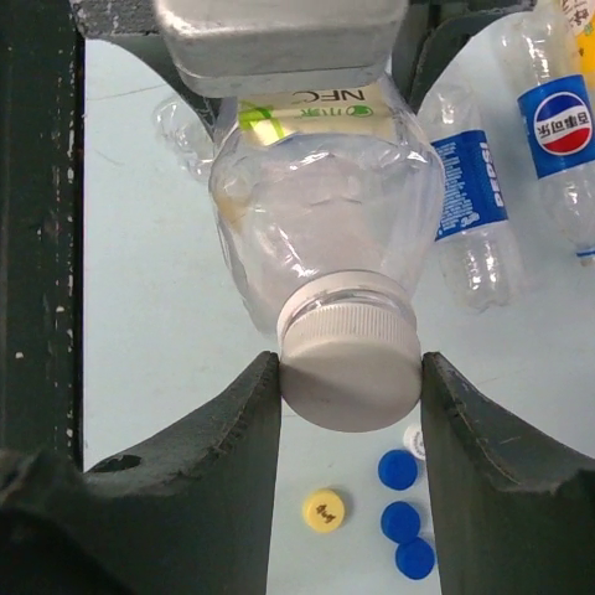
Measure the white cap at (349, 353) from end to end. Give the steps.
Actual size ≈ 4.5 cm
Edge pixels: (346, 272), (353, 431)
Size in pixels = √((353 - 346)² + (431 - 272)²) = 159 px
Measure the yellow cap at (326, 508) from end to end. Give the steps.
Actual size ≈ 3.0 cm
Edge pixels: (309, 526), (339, 496)
Size in pixels = √((339 - 309)² + (526 - 496)²) = 42 px
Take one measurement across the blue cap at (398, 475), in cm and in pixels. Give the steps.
Actual size ≈ 3.0 cm
Edge pixels: (398, 450), (398, 490)
Size in pixels = 490 - 450 = 40 px
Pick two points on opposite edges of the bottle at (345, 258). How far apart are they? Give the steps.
Actual size ≈ 6.5 cm
Edge pixels: (232, 275), (430, 246)
Size in pixels = √((430 - 232)² + (275 - 246)²) = 200 px
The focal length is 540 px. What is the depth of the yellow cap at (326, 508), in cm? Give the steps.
Depth = focal length · actual size / size in pixels = 540 · 3.0 / 42 = 38.6 cm
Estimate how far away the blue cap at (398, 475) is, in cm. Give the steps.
Depth = focal length · actual size / size in pixels = 540 · 3.0 / 40 = 40.5 cm
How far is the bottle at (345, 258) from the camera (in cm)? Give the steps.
Depth = focal length · actual size / size in pixels = 540 · 6.5 / 200 = 17.6 cm
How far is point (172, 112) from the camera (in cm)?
40.1
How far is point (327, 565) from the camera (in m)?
0.403
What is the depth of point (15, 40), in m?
0.370
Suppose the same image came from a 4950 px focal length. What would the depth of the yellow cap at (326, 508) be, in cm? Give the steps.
Depth = focal length · actual size / size in pixels = 4950 · 3.0 / 42 = 353.6 cm
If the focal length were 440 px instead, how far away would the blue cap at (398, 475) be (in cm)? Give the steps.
Depth = focal length · actual size / size in pixels = 440 · 3.0 / 40 = 33.0 cm
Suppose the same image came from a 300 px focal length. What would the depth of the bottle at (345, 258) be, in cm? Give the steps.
Depth = focal length · actual size / size in pixels = 300 · 6.5 / 200 = 9.8 cm
